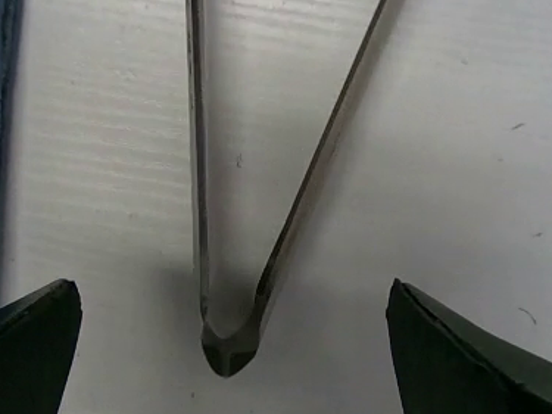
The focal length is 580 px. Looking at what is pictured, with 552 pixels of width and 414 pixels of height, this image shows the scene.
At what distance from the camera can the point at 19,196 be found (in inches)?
7.31

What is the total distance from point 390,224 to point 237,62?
0.071 meters

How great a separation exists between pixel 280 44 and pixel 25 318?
10.8cm

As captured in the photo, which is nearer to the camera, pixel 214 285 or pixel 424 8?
pixel 424 8

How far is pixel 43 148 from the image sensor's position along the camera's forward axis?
18.2 centimetres

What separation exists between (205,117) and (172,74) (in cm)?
1.6

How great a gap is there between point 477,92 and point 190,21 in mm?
90

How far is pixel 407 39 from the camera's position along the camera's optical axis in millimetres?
176

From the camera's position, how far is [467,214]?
0.622ft

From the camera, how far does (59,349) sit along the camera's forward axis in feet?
0.435

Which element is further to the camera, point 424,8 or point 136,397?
point 136,397

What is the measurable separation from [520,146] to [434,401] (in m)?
0.104

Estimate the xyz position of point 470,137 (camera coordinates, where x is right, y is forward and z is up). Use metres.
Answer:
(0.061, 0.184, 0.022)

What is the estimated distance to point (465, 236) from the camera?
7.54 inches

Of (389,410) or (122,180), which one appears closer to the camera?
(122,180)

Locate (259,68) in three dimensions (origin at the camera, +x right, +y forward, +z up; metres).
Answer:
(-0.005, 0.178, 0.042)

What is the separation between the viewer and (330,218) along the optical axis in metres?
0.190

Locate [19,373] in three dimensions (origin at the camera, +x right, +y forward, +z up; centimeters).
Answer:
(-5.1, 11.0, -3.3)

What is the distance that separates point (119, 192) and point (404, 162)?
92mm

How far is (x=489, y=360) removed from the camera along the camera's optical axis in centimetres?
9.3

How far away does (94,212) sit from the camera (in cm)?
18.8
